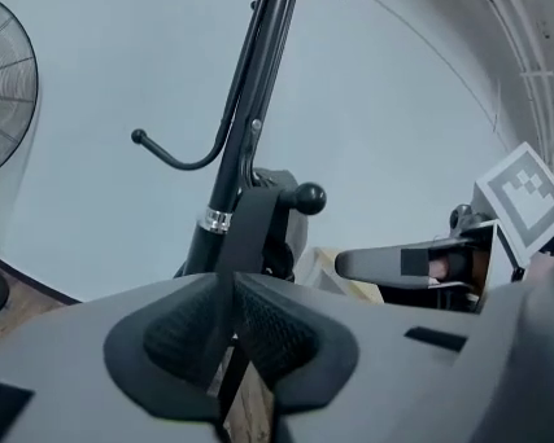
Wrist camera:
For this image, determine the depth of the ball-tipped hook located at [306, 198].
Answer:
~140 millimetres
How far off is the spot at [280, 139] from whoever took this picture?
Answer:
~779 millimetres
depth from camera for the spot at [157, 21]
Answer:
~424 millimetres
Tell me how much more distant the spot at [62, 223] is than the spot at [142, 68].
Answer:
~97 millimetres
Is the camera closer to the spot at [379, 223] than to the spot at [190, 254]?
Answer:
no
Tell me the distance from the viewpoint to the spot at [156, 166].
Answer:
~646 millimetres
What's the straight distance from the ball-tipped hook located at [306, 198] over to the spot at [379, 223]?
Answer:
~1149 millimetres
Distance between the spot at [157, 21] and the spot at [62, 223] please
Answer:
~1018 millimetres
